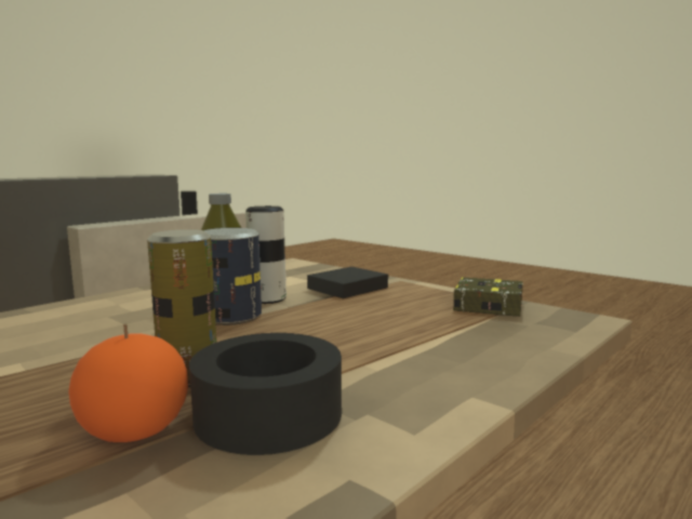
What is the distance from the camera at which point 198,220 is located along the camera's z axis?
2178 millimetres

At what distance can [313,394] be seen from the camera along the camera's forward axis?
36.2 centimetres

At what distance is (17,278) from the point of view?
184.7cm

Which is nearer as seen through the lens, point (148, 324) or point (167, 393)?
point (167, 393)

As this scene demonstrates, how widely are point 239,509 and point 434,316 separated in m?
0.407

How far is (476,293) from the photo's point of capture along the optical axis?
2.208 ft

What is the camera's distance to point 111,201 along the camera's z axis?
2054mm

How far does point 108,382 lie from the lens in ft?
1.120

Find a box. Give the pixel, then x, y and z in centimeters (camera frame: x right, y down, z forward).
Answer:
(489, 296), at (18.2, 4.7, 66.8)

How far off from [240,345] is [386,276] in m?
0.406

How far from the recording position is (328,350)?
41.4cm

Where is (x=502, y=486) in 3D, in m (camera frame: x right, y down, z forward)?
(0.500, 0.725, 1.680)

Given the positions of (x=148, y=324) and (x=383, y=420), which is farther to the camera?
(x=148, y=324)

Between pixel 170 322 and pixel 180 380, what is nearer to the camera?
pixel 180 380

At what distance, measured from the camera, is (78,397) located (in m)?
0.345

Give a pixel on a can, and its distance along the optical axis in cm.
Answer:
[269,250], 71.9 cm

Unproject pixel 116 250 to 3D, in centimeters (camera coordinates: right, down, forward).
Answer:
(-85.1, -3.4, 194.3)

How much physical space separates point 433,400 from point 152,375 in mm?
224

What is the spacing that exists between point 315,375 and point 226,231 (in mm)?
323
